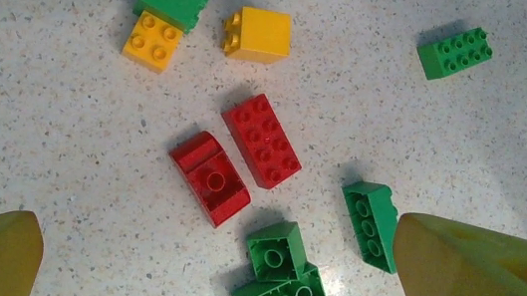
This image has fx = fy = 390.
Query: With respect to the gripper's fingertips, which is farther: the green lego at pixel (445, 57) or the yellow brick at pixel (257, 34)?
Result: The green lego.
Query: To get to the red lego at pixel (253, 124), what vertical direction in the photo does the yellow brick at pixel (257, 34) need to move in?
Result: Down.
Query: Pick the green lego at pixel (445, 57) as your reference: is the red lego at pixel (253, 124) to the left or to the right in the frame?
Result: Left.
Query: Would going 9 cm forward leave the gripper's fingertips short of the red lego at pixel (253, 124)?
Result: Yep.
